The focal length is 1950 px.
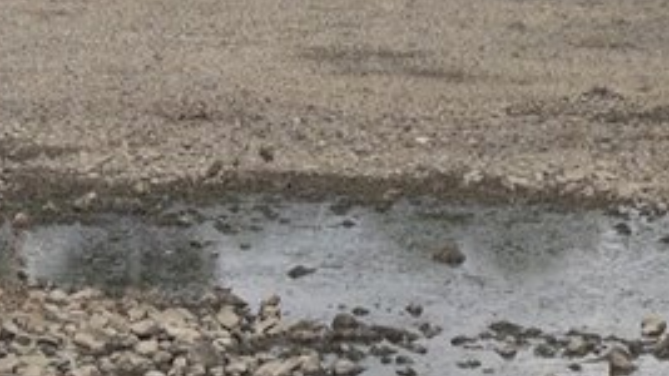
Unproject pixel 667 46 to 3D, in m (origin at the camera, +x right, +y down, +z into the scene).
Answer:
(4.68, -2.00, 27.69)

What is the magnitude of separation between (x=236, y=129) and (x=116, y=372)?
27.2 ft

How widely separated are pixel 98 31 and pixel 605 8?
952 cm

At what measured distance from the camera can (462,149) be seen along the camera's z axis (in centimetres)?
1928

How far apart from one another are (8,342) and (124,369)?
0.96m

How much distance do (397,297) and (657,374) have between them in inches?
97.8

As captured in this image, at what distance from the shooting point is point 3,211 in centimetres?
1636

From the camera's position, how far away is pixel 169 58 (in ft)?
83.2

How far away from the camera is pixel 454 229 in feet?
53.3

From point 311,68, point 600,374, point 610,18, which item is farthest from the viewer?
point 610,18

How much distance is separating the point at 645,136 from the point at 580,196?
2.90 metres

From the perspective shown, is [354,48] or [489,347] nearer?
[489,347]

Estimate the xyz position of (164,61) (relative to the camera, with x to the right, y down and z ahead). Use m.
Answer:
(-2.20, -1.63, 25.08)

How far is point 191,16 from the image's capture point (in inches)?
1230

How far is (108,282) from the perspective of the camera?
1436cm

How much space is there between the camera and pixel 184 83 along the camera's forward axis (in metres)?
23.0

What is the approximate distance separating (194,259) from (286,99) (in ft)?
23.3

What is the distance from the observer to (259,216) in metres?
16.5

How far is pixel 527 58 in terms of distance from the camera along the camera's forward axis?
2592 cm

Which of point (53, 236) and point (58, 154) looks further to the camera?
point (58, 154)

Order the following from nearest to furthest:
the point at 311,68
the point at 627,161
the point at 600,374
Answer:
the point at 600,374 → the point at 627,161 → the point at 311,68

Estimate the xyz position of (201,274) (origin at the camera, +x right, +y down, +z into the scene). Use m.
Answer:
(-1.00, 0.65, 14.63)

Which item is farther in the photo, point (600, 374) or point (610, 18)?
point (610, 18)
